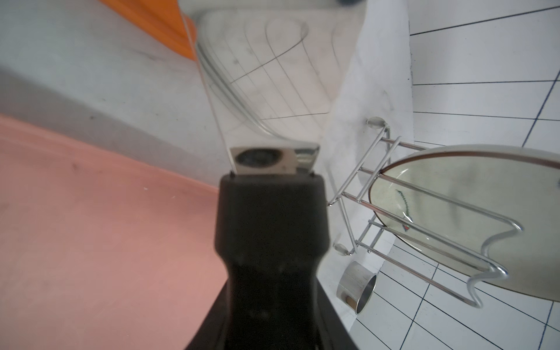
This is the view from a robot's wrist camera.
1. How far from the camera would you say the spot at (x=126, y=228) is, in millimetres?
103 millimetres
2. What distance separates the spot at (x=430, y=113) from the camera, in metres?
0.339 metres
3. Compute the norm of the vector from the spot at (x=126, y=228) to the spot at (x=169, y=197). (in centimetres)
2.4 centimetres
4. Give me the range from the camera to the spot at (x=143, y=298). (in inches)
4.6 inches
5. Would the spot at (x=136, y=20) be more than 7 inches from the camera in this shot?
No
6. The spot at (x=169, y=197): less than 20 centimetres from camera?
Yes
